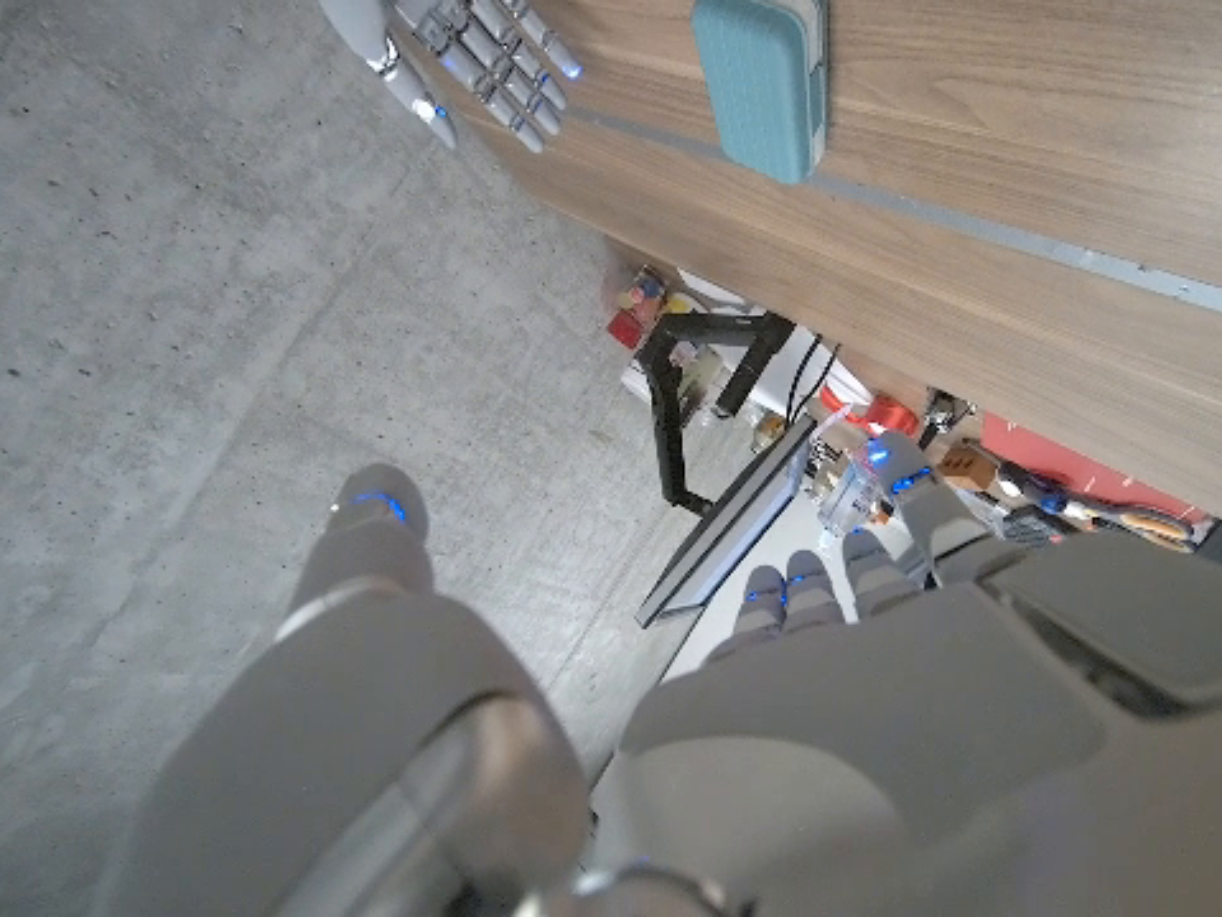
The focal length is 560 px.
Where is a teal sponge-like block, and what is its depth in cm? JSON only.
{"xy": [762, 75], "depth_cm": 34.2}
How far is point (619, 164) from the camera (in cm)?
67.7
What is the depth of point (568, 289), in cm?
120.1
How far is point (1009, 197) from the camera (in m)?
0.36
